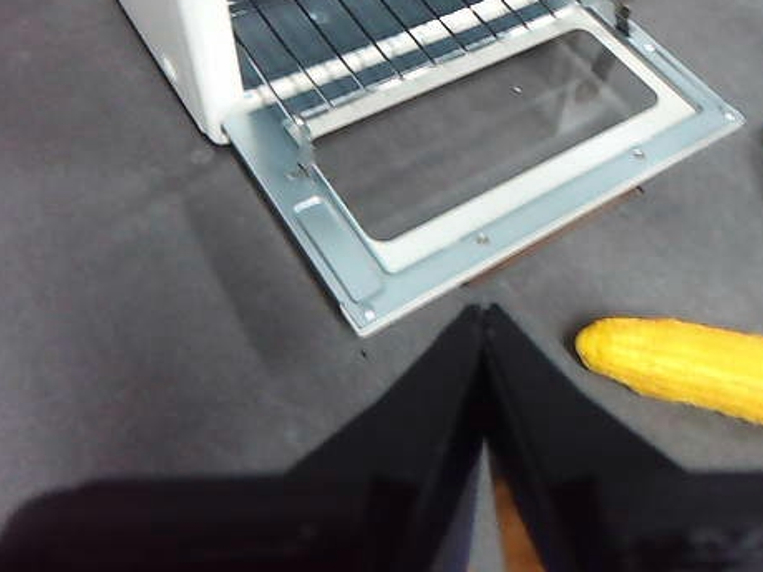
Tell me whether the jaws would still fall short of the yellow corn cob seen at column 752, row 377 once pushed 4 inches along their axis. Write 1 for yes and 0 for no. 1
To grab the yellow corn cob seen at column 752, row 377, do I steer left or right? right
